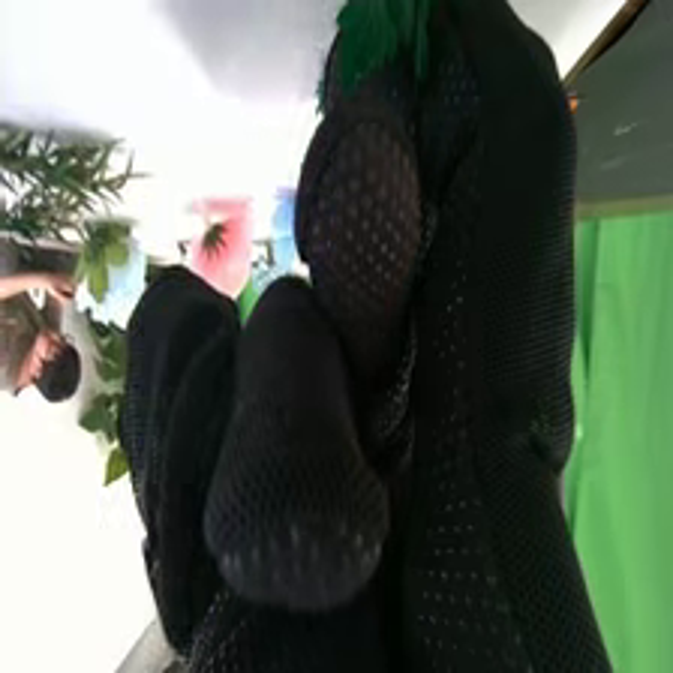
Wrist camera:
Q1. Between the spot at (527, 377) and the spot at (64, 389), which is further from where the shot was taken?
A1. The spot at (64, 389).

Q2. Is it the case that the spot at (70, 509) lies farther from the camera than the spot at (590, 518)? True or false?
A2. True.

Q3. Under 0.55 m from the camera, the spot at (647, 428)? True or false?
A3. False.

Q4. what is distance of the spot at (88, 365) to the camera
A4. ~2.58 m.

